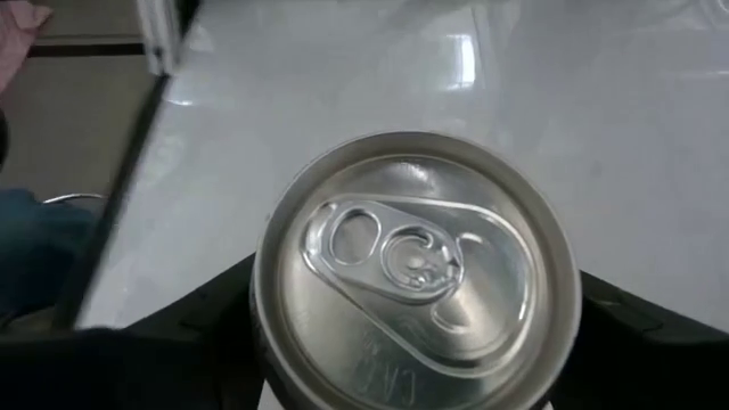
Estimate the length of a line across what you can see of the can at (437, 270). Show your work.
Actual span ≈ 6.0 cm
Edge pixels: (254, 270), (576, 270)
Apparent span = 576 - 254 = 322 px
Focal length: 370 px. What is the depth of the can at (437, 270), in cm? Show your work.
Depth = focal length * actual span / apparent span = 370 * 6.0 / 322 = 6.9 cm
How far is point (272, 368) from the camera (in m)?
0.065
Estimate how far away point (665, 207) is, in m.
0.221
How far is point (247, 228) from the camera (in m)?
0.238
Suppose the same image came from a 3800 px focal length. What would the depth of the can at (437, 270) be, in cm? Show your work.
Depth = focal length * actual span / apparent span = 3800 * 6.0 / 322 = 70.8 cm
